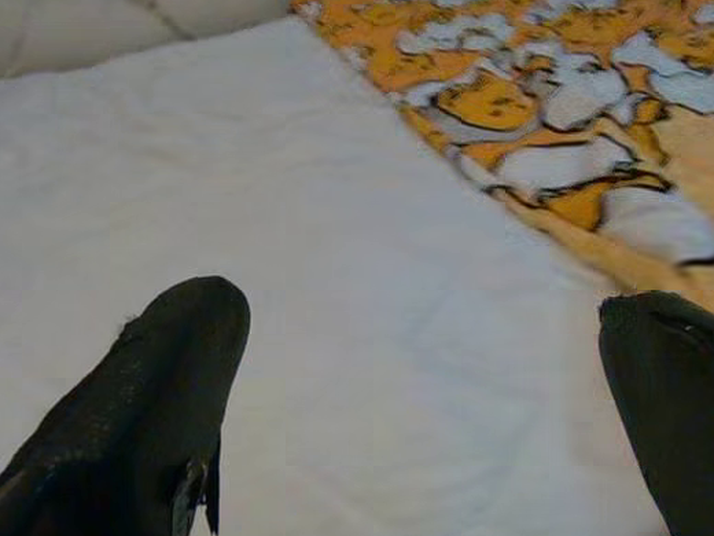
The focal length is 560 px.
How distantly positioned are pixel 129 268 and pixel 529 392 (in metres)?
0.325

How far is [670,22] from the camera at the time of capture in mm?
751

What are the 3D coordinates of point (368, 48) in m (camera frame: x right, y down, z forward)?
(0.018, -0.329, 0.847)

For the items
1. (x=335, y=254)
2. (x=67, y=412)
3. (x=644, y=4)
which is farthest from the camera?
(x=644, y=4)

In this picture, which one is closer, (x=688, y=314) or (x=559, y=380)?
(x=688, y=314)

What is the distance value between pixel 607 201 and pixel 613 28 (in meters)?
0.518

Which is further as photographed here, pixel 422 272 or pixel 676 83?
pixel 676 83

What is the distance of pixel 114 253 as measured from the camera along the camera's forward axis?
0.484 m

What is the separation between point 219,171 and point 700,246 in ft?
1.470

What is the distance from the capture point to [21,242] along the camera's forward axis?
51.8cm

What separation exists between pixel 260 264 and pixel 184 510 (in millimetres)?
375

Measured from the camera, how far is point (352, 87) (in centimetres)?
73.8

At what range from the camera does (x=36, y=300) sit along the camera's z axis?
17.37 inches

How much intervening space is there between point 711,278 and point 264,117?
0.540m

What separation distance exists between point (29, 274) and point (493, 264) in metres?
0.374

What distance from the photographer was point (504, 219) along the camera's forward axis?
0.448 m

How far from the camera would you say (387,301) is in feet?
1.273

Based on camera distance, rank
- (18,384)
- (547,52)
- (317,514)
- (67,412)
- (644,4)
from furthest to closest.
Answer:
1. (644,4)
2. (547,52)
3. (18,384)
4. (317,514)
5. (67,412)

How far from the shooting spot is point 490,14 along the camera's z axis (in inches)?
35.07

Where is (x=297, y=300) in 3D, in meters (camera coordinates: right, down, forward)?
(-0.042, 0.023, 0.401)

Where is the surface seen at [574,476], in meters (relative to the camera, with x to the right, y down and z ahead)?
(0.106, 0.101, 0.270)

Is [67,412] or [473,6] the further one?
[473,6]

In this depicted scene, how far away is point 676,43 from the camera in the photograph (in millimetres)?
681
